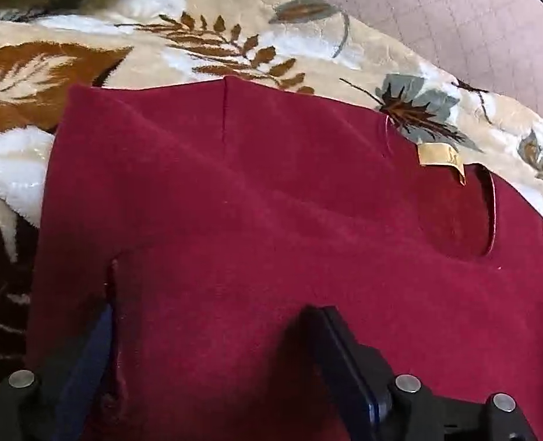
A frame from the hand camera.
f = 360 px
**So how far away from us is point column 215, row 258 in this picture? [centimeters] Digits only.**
10.8

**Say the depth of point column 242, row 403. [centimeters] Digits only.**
9.1

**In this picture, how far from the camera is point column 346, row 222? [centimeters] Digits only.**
15.9

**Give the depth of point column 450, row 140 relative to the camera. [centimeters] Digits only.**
28.0

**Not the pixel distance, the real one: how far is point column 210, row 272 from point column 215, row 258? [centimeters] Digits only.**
0.5

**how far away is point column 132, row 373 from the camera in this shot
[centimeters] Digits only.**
8.6

